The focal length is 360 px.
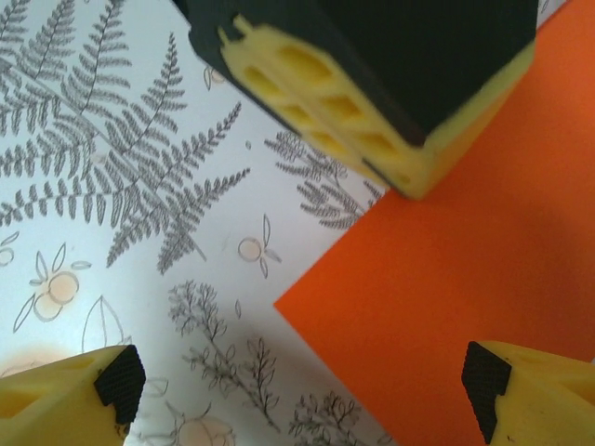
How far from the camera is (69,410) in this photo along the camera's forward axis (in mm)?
65

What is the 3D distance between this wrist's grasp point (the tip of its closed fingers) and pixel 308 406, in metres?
0.04

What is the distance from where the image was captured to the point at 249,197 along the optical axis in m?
0.14

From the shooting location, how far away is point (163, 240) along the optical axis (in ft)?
0.43

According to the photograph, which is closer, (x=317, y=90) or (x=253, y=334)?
(x=317, y=90)

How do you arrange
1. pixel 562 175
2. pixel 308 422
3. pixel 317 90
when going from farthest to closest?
pixel 562 175, pixel 308 422, pixel 317 90

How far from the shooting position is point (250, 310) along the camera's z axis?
12.8 cm

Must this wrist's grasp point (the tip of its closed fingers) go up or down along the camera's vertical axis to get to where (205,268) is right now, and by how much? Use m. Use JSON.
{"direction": "up", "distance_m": 0.019}

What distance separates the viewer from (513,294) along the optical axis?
5.18 inches

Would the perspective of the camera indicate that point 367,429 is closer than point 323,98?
No

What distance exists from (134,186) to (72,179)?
0.02m

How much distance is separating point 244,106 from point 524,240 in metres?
0.12

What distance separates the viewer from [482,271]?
13.3 centimetres

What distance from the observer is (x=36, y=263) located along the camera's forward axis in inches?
5.06

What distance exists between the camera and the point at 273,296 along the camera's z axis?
129 mm

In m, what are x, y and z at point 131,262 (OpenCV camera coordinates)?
(-0.061, 0.014, 0.130)

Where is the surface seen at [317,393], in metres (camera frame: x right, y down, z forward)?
(0.006, 0.058, 0.123)

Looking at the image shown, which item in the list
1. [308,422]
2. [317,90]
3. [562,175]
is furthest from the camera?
[562,175]

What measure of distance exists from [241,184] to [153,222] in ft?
0.12

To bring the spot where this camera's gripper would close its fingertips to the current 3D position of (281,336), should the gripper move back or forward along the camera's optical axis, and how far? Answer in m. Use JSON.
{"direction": "forward", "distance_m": 0.033}

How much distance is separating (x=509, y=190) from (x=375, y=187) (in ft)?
0.17

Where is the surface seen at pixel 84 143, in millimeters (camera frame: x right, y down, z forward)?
(-84, -31, 139)

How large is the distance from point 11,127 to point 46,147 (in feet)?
0.05

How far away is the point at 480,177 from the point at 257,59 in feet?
0.35

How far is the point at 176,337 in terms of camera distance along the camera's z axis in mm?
125

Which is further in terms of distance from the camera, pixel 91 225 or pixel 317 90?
pixel 91 225

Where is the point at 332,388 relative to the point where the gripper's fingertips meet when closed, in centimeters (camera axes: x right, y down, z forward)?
(1.0, 2.1, 3.0)
